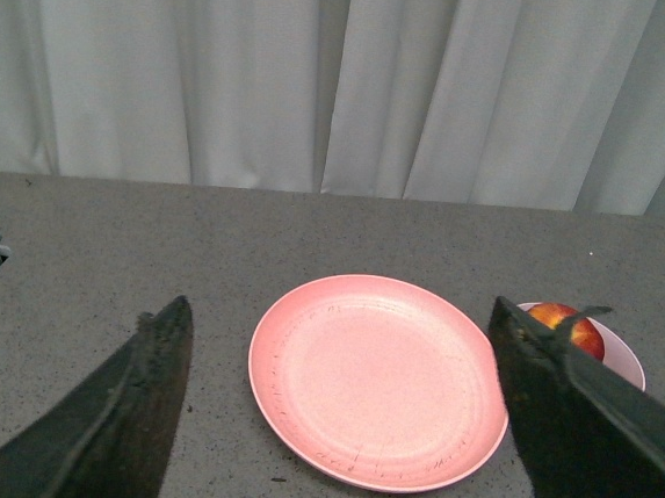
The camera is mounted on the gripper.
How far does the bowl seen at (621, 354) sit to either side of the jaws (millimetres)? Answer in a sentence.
Taken left-right from the claw, the bowl seen at (621, 354) is located 292 millimeters right.
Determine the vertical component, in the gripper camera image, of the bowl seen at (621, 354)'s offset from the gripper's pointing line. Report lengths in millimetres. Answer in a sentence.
Viewed through the wrist-mounted camera, the bowl seen at (621, 354) is displaced vertically from the gripper's boresight by 245 millimeters down.
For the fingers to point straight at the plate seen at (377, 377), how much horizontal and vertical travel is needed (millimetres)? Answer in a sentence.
The sideways and vertical offset from the gripper's axis to the plate seen at (377, 377) is 68 millimeters right and 265 millimeters down.
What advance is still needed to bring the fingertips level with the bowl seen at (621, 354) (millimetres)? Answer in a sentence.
Moving straight along its axis, the tool tip reaches the level of the bowl seen at (621, 354) after 226 millimeters.
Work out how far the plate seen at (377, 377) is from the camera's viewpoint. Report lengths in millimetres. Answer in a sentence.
Seen from the camera, the plate seen at (377, 377) lies at a depth of 424 millimeters.
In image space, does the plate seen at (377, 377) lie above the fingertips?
No.
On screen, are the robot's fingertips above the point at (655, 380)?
Yes.
